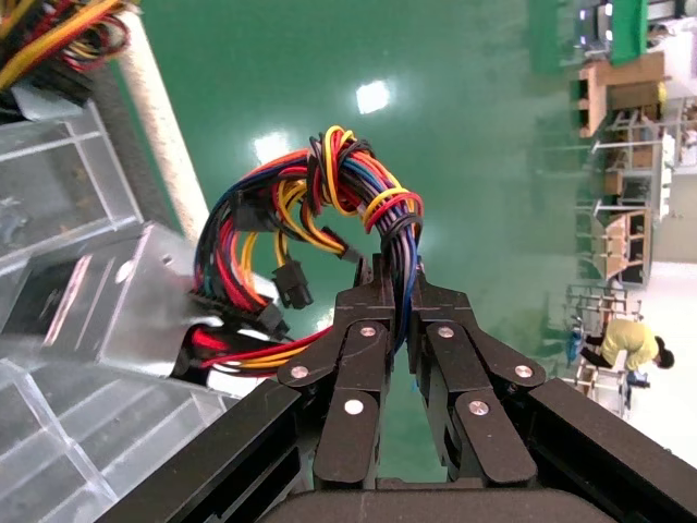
**So how far away from us is the white rail at pixel (159, 130) in this picture?**
Roughly 405 millimeters.

**Between the spot at (86, 88) and the spot at (129, 203), what's closest to the camera?**
The spot at (86, 88) is the nearer one.

**i need the depth for the spot at (633, 359)**
Roughly 4936 millimeters.

